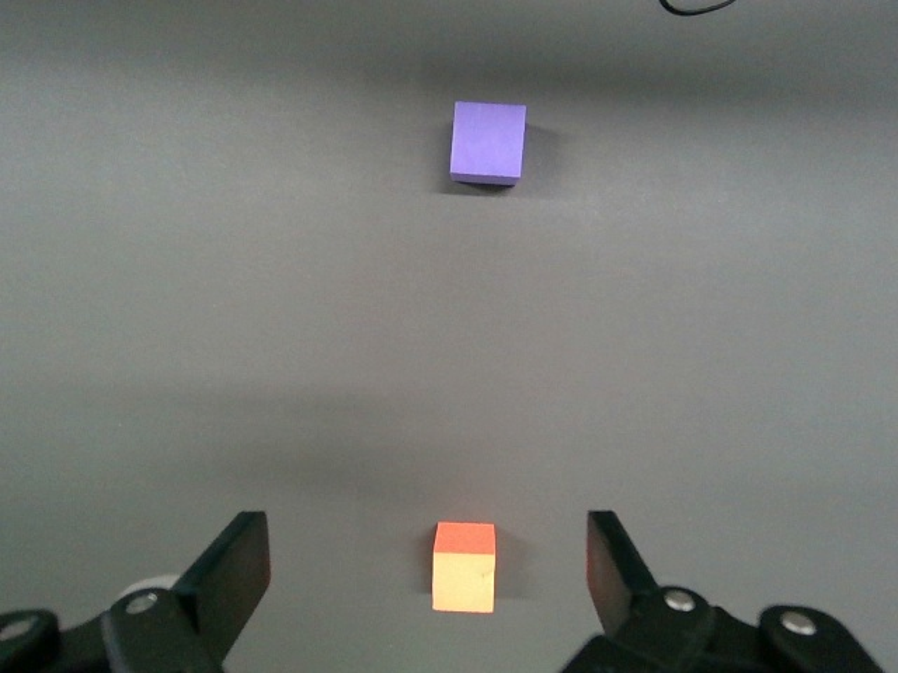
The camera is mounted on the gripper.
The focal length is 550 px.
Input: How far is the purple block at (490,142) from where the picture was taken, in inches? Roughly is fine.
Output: It's 18 inches away.
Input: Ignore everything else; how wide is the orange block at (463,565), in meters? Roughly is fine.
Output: Somewhere near 0.06 meters.
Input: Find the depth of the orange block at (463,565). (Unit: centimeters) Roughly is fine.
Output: Close to 52 centimeters.
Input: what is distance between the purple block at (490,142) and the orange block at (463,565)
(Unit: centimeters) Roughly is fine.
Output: About 39 centimeters, straight-line.
